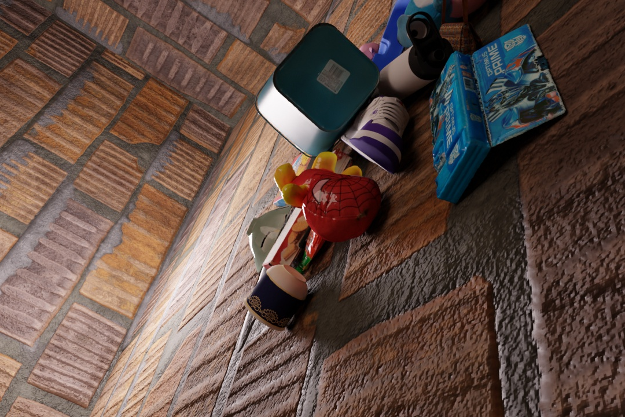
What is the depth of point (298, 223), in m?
1.040
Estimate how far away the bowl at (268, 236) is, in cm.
118.6
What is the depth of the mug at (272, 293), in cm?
90.9
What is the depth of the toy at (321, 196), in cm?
86.3
